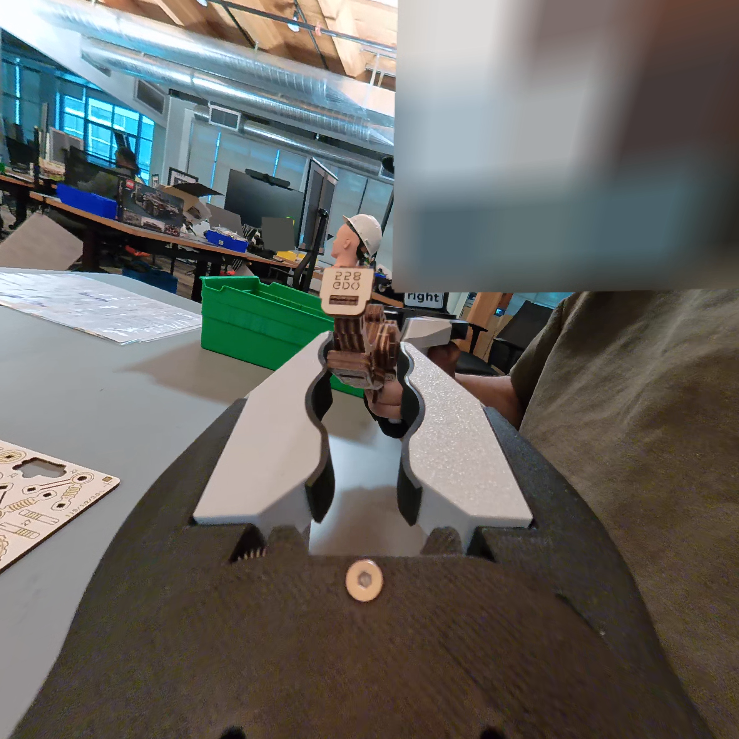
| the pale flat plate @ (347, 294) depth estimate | 115 mm |
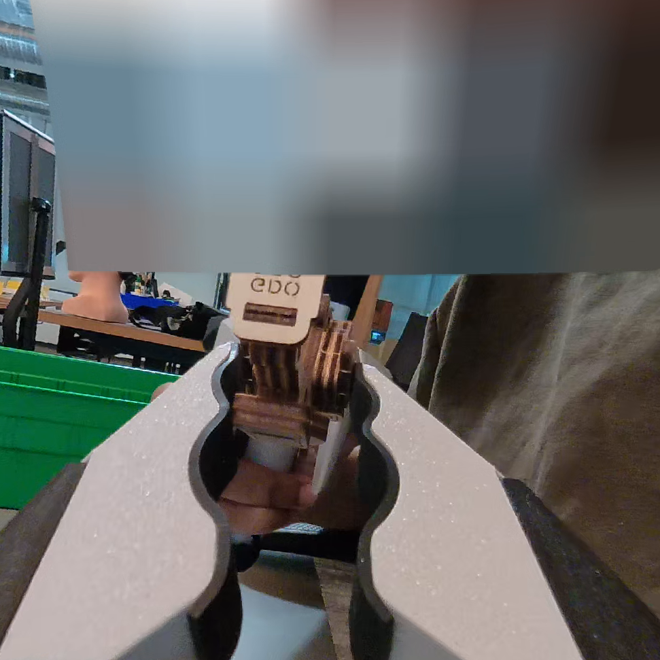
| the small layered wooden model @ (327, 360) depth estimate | 143 mm |
